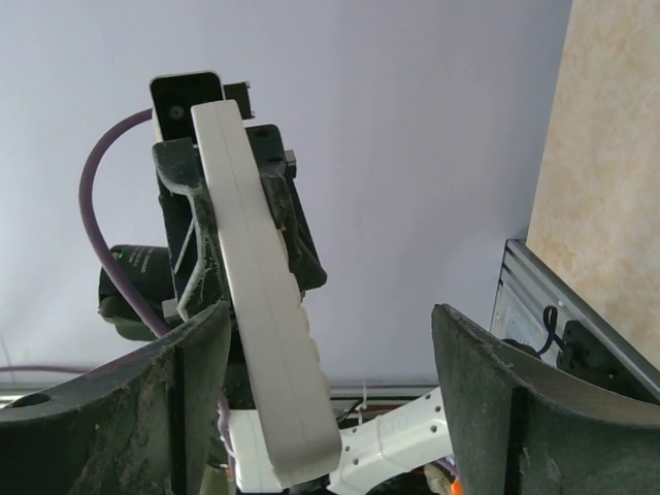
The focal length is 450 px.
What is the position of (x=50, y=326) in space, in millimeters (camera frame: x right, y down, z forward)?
(-465, 131, 747)

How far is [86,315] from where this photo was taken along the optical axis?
29.17 inches

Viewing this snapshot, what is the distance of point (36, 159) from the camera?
635mm

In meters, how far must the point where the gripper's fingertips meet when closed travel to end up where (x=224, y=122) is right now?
0.09

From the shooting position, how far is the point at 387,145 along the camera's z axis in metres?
0.64

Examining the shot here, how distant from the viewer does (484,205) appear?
67.8 centimetres

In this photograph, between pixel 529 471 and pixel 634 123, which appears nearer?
pixel 529 471

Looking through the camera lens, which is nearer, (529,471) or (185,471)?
(529,471)

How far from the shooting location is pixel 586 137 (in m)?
0.49

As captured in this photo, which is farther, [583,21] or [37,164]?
[37,164]

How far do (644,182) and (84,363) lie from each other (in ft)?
2.80

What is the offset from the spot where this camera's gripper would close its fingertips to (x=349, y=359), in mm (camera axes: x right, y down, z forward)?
(34, 177, 641)

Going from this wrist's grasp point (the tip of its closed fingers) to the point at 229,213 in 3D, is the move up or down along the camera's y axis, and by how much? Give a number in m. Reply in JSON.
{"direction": "up", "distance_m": 0.033}

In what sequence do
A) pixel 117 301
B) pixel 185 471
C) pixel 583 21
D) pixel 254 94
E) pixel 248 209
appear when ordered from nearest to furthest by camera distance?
pixel 185 471, pixel 248 209, pixel 117 301, pixel 583 21, pixel 254 94

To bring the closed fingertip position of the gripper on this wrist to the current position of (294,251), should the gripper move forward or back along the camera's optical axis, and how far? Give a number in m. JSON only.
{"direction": "forward", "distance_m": 0.028}

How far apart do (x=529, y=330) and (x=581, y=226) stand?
18.8 centimetres

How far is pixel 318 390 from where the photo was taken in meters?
0.12

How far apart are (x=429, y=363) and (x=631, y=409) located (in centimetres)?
77.1

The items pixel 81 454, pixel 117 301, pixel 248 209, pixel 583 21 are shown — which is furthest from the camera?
pixel 583 21

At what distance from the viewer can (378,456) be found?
46.2 cm

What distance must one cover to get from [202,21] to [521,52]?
0.42 m

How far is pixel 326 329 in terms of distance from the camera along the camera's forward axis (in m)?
0.76

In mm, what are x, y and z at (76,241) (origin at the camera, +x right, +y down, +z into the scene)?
(-386, -8, 687)

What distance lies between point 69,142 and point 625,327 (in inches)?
28.39

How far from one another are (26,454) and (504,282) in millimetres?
736

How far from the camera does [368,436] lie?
0.48 metres

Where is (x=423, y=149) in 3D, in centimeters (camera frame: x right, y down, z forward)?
(13.5, -14.2, 64.1)
